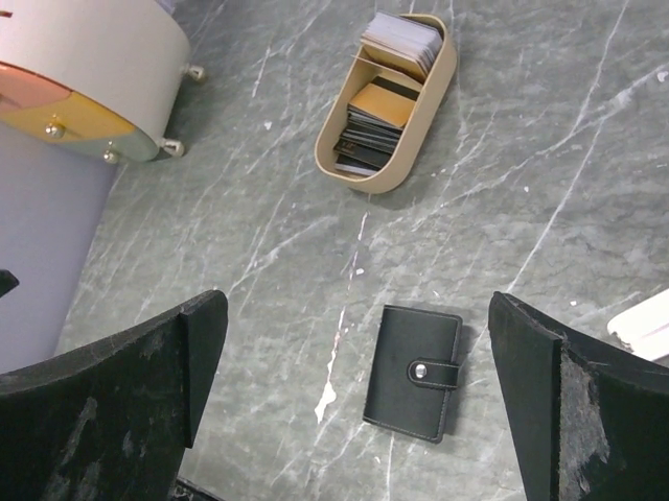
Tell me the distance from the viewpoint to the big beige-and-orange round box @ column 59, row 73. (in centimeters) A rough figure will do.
53 centimeters
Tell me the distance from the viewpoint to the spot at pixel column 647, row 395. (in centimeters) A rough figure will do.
6 centimeters
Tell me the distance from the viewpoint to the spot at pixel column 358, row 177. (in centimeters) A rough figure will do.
48 centimeters
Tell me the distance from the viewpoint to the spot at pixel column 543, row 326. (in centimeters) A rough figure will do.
10 centimeters
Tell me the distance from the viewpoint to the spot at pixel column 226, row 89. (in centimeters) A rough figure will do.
68 centimeters
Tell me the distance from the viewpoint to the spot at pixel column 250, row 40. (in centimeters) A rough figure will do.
68 centimeters
